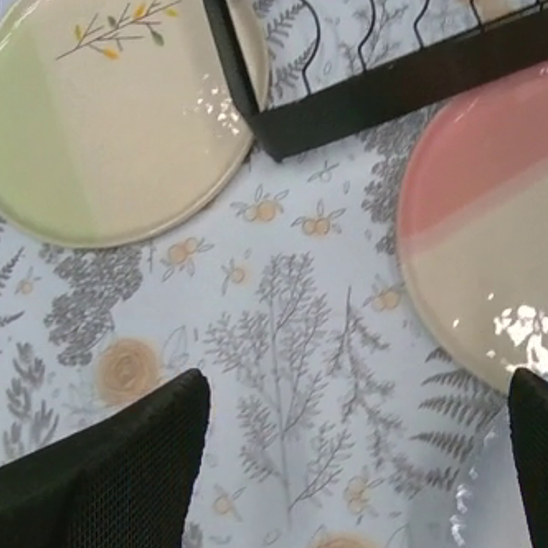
Q: The rack at 392,5 is on the left or the right of the end effector?
A: right
